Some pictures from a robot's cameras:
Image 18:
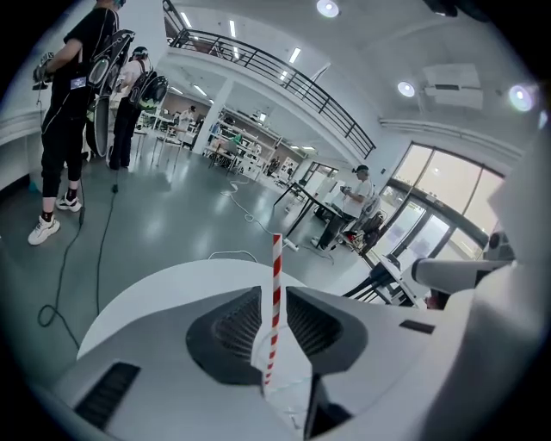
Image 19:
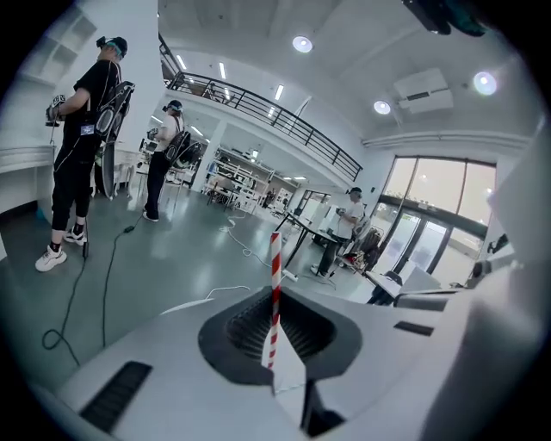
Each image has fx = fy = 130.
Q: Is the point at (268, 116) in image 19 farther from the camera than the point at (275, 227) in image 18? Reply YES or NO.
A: YES
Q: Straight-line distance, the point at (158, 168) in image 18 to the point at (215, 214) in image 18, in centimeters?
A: 160 cm
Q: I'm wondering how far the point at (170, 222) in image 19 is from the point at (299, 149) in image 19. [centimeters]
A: 432 cm
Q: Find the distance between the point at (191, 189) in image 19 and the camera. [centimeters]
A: 410 cm
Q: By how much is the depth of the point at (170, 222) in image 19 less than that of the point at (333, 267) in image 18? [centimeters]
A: 33 cm
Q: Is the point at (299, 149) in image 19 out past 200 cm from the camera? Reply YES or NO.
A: YES
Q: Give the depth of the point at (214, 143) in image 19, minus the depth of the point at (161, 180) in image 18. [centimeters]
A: 207 cm
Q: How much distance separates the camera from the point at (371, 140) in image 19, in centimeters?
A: 425 cm
